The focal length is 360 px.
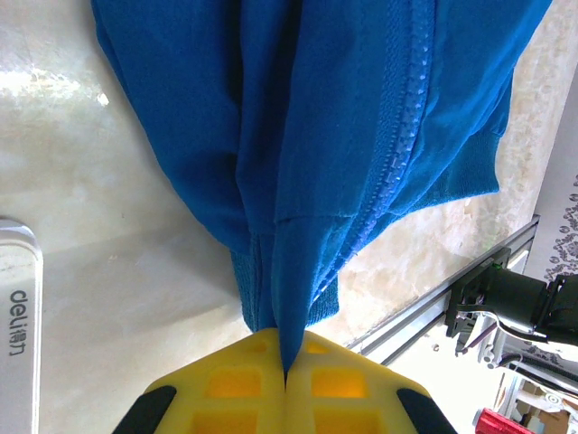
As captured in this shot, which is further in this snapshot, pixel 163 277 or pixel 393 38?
pixel 163 277

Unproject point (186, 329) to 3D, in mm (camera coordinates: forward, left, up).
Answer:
(139, 38, -43)

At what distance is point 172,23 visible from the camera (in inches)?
3.54

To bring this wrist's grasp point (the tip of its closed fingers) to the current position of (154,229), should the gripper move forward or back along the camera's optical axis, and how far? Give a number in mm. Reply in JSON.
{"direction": "forward", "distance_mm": 24}

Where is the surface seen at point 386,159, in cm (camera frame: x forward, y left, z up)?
(8.5, -2.5, 1.4)

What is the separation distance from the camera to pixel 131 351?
124 millimetres

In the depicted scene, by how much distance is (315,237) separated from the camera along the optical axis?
0.082 metres

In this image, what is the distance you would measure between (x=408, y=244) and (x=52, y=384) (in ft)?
0.766

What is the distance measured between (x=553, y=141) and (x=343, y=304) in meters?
0.561

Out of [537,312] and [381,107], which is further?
[537,312]

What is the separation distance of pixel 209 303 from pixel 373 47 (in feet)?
0.357

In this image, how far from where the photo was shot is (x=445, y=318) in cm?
39.5

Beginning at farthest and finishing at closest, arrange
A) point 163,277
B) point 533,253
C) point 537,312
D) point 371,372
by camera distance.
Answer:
point 533,253, point 537,312, point 163,277, point 371,372

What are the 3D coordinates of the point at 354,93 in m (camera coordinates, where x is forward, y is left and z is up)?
(0.081, -0.016, 0.029)

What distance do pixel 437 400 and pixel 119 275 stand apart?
0.485 m

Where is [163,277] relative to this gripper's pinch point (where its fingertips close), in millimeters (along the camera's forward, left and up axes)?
(32, 43, 14)

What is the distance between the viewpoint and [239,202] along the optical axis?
0.112 meters

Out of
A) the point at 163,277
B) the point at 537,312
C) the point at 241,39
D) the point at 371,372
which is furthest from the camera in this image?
the point at 537,312

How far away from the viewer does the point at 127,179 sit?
0.107 meters

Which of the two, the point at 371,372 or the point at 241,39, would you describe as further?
the point at 241,39

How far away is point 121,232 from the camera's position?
0.362 feet

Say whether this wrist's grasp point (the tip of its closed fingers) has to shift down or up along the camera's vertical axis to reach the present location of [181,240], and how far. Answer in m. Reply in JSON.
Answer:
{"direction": "up", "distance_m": 0.027}

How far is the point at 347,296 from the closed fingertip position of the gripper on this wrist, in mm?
135

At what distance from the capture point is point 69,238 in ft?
0.328

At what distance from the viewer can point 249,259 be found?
12.1cm

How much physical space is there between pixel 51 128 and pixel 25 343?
5.4 centimetres

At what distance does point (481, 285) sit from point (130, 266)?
0.429 metres
